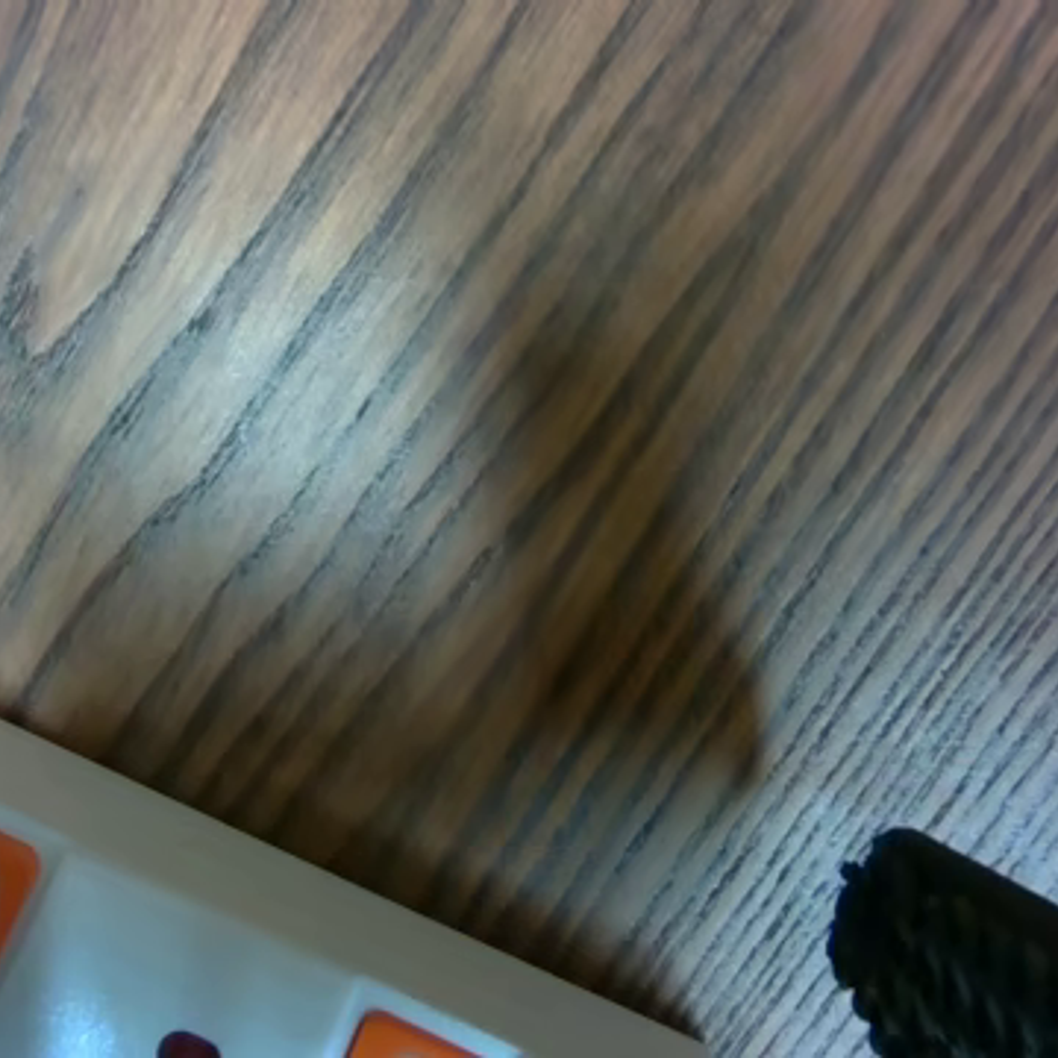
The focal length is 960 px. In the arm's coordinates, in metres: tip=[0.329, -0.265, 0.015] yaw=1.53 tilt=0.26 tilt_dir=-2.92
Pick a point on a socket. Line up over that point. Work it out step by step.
Socket: at (148, 886)
Where the gripper would land: (416, 773)
Gap right in the image ≈ -0.029 m
Gap up in the image ≈ -0.005 m
Image right, in the arm's axes = (cos(yaw), sin(yaw)) = (cos(1.53), sin(1.53)) = (0.041, 0.999)
Image up, in the arm's axes = (-sin(yaw), cos(yaw)) = (-0.999, 0.041)
Move = gap right * image right + gap up * image up = -0.029 * (0.041, 0.999) + (-0.005) * (-0.999, 0.041) = (0.004, -0.029) m
Target = tip + move = (0.329, -0.265) + (0.004, -0.029) = (0.333, -0.294) m
Length of the move = sqrt(0.004^2 + (-0.029)^2) = 0.029 m
Lined up before moving (within 0.02 m)? 0.029 >= 0.02, so no
